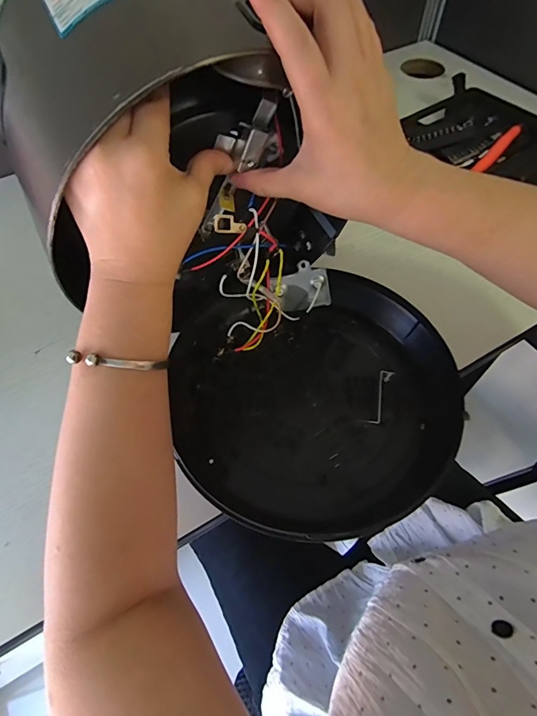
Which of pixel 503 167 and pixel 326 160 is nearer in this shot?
pixel 326 160

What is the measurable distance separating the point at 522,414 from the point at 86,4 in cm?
75.8

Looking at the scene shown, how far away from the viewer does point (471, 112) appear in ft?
2.023

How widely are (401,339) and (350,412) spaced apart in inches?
3.88

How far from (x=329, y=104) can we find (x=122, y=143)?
11.5 centimetres

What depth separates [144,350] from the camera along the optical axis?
0.239 metres

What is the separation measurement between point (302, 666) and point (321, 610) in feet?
0.200

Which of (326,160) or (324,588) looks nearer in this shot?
(326,160)

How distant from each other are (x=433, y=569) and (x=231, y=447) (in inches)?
7.19

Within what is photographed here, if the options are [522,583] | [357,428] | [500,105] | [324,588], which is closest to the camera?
[522,583]

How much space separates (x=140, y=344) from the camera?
0.238 m

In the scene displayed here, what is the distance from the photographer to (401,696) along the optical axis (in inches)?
8.18

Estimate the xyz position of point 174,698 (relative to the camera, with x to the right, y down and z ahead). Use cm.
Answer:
(-4.2, 15.4, 17.7)

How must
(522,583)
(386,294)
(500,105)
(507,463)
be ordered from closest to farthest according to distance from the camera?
(522,583) < (386,294) < (500,105) < (507,463)

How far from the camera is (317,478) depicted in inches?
13.03

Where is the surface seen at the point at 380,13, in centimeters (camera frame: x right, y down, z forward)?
(20.4, -62.8, 71.2)

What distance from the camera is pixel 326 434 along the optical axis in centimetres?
34.8

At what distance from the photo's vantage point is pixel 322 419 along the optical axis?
14.05 inches

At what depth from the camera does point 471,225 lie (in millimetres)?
257

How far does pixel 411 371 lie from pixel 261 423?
154 millimetres

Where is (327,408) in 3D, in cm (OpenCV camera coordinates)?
(5.5, 4.7, 36.4)

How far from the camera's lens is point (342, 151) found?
23.1 centimetres

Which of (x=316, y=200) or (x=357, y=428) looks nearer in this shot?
(x=316, y=200)
